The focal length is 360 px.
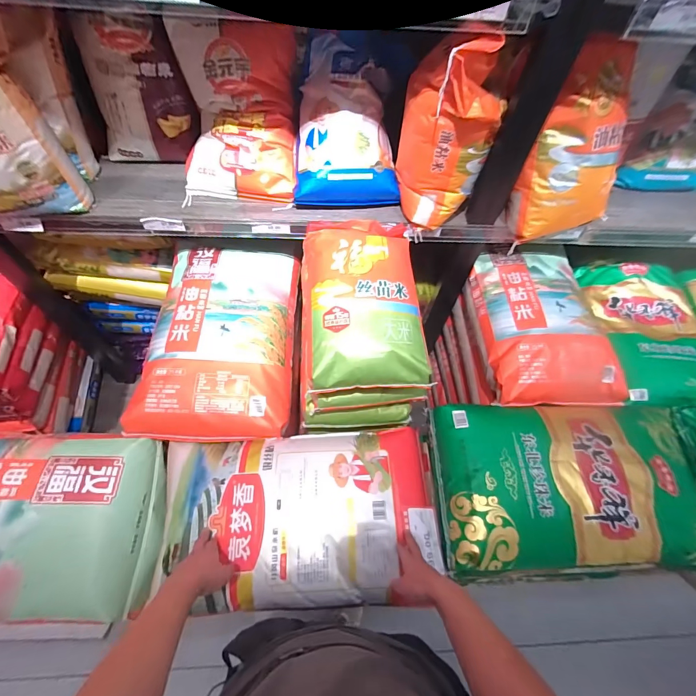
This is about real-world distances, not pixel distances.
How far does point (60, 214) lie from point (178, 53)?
45.8cm

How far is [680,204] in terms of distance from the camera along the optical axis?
115.8 centimetres

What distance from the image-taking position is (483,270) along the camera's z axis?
1050 millimetres

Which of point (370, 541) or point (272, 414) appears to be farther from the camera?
point (272, 414)

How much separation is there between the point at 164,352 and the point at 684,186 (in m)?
1.556

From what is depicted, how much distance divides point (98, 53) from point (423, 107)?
728mm

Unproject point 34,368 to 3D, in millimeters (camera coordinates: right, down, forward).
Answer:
(-1030, 67, 1172)

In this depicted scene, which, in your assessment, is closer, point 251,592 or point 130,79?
point 251,592

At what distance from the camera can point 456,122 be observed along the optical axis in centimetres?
72.1

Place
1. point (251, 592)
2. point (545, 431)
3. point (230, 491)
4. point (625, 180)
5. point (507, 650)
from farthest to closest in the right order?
point (625, 180) → point (545, 431) → point (230, 491) → point (251, 592) → point (507, 650)

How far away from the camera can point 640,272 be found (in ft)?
3.763

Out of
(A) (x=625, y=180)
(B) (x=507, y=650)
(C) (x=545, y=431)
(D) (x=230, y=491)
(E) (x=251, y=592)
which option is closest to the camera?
(B) (x=507, y=650)

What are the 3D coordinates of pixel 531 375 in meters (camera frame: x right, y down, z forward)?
(0.475, 0.070, 0.921)

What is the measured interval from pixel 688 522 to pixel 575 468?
25.4cm

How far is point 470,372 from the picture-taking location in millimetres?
1119

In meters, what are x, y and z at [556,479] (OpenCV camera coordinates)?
(0.465, 0.294, 0.794)

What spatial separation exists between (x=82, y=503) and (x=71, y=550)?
0.086 meters

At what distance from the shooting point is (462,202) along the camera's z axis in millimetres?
896

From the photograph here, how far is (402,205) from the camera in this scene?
0.923 metres

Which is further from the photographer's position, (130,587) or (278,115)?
(278,115)

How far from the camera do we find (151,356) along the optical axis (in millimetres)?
879

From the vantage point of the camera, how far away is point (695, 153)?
3.181 ft

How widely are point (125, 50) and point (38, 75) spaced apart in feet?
0.616
